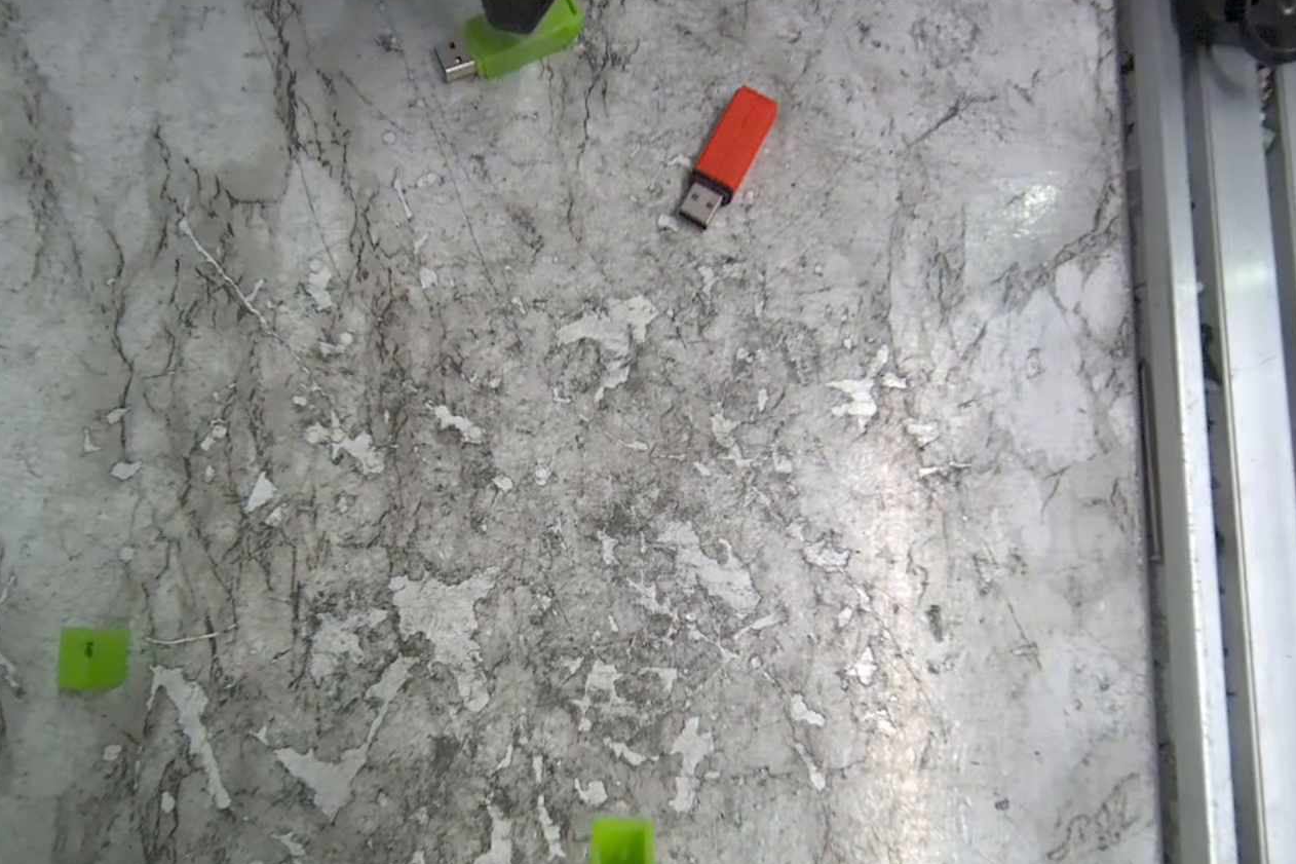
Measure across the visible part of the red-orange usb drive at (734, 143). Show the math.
Actual span ≈ 5.3 cm
Edges: (692, 222), (761, 94)
Span in pixels = √((761 − 692)² + (222 − 94)²) = 145 px
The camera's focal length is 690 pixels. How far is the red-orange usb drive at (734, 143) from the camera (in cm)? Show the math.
Depth = focal length × actual span / span in pixels = 690 × 5.3 / 145 = 25.2 cm
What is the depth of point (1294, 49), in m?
0.25
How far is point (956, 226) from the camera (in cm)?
24.9
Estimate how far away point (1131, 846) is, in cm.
21.3
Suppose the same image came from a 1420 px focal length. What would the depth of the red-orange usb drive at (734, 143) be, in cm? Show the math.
Depth = focal length × actual span / span in pixels = 1420 × 5.3 / 145 = 51.9 cm
